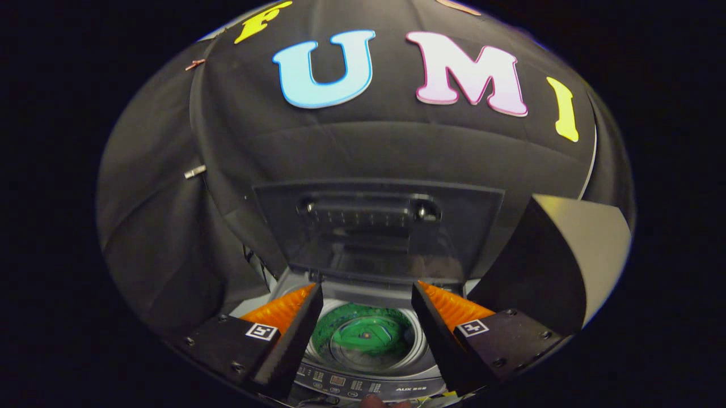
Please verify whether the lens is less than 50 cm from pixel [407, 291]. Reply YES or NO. YES
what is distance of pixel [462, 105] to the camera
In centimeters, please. 37
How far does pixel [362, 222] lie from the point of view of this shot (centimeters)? 24
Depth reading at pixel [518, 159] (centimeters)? 42
